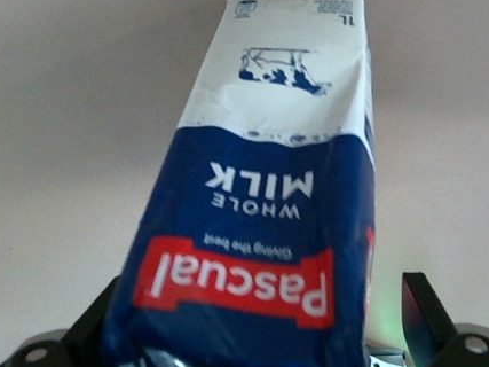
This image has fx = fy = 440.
Question: What's the distance to the milk carton near column 276, row 233 from the camera position? No need to be exact.
Answer: 0.13 metres

Question: how do i move the hand so it points straight at the milk carton near column 276, row 233, left/right and up/down
No need to be exact.
Answer: Right by 0.00 metres, then up by 0.03 metres

